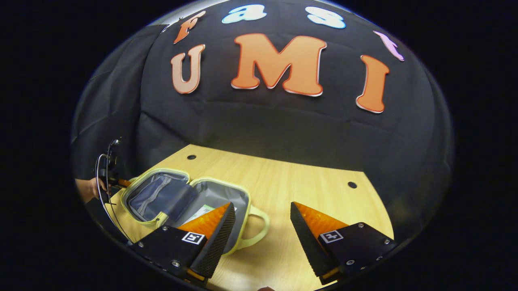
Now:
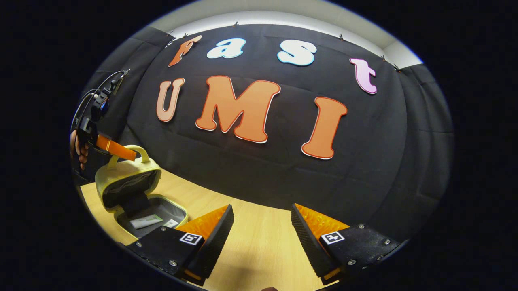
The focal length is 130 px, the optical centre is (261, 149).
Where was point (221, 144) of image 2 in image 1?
[268, 102]
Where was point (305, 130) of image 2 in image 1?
[357, 84]
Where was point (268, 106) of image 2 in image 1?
[318, 58]
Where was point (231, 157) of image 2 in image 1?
[283, 116]
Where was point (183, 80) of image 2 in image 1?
[202, 46]
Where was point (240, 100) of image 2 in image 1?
[283, 53]
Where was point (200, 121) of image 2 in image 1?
[238, 80]
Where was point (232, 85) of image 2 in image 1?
[269, 40]
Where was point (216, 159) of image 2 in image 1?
[265, 120]
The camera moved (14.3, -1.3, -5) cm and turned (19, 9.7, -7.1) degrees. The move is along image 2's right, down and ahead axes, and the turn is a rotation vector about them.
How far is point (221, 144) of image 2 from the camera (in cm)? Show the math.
In image 1: (268, 102)
Lens distortion: too large to triangulate
Depth ≈ 57.7 cm
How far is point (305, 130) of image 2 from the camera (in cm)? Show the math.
In image 1: (357, 84)
Lens distortion: too large to triangulate
Depth ≈ 51.3 cm
